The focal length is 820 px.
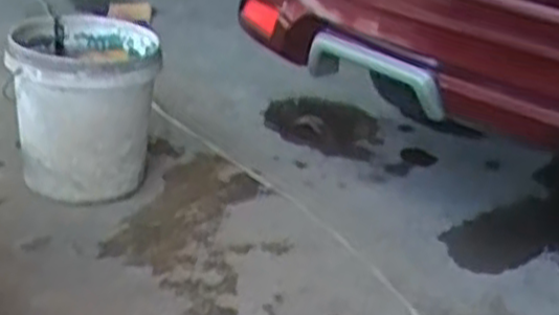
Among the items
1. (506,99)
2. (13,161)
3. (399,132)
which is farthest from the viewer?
(399,132)

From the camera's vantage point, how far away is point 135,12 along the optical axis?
2.84 metres

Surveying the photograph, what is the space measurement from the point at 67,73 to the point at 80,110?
2.85 inches

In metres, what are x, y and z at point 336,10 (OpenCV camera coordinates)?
(0.090, -0.232, 1.313)

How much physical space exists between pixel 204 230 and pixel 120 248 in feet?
0.59

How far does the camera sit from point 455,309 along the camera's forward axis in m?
1.43

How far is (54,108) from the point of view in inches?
61.18

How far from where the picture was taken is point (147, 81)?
1606 millimetres

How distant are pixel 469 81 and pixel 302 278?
501mm

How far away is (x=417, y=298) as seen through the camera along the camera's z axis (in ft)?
4.75

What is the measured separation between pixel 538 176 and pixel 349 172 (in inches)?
16.81

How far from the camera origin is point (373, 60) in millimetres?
1286

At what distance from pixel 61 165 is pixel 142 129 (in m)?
0.18

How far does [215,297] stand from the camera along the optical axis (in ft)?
4.61

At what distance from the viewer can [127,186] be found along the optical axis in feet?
5.44

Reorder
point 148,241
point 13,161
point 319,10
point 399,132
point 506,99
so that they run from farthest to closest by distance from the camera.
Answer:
1. point 399,132
2. point 13,161
3. point 148,241
4. point 319,10
5. point 506,99

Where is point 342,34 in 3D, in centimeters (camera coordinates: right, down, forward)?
(10.0, -19.6, 131.2)

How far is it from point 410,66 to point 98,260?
2.118ft

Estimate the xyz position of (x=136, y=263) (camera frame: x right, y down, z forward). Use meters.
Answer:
(-0.255, 0.188, 1.453)

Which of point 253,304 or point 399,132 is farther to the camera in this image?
point 399,132

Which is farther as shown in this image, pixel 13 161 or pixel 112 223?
pixel 13 161

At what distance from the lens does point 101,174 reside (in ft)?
5.27

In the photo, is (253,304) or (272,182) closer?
(253,304)
